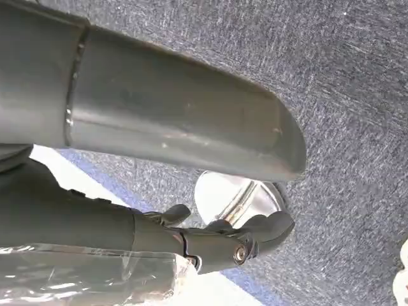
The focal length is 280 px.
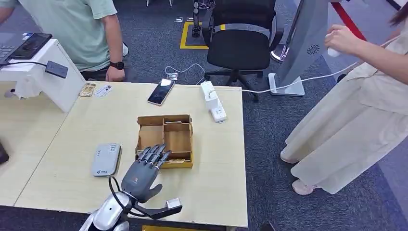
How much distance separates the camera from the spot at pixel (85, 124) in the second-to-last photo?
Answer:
The scene depth at the spot at pixel (85, 124) in the second-to-last photo is 15.1 centimeters.
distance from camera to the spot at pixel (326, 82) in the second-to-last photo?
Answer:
From where the picture was taken, the spot at pixel (326, 82) in the second-to-last photo is about 58.3 centimeters away.
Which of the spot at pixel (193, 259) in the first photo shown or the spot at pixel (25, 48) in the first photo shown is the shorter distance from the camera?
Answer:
From the camera's viewpoint, the closer of the spot at pixel (193, 259) in the first photo shown and the spot at pixel (25, 48) in the first photo shown is the spot at pixel (25, 48) in the first photo shown.
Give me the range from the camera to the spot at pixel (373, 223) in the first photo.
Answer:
Along the camera's viewing axis, the spot at pixel (373, 223) in the first photo is 66.8 centimeters out.
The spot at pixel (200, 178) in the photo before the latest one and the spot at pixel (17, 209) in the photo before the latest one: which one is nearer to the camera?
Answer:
Checking the spot at pixel (200, 178) in the photo before the latest one against the spot at pixel (17, 209) in the photo before the latest one, the one with less depth is the spot at pixel (17, 209) in the photo before the latest one.
